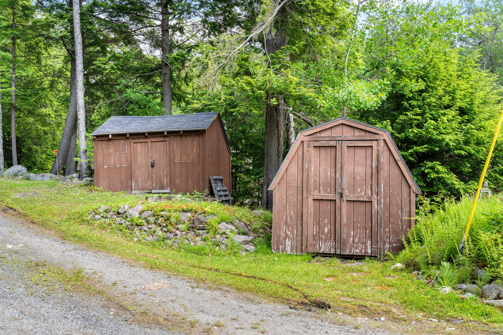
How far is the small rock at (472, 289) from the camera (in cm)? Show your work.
Edges: (464, 287), (481, 292)
Real span ≈ 24.0 cm
Apparent span = √((481 - 464)² + (292 - 287)²) = 18 px
Focal length ≈ 460 px
Distance from the camera = focal length · real span / apparent span = 460 · 24.0 / 18 = 613.3 cm
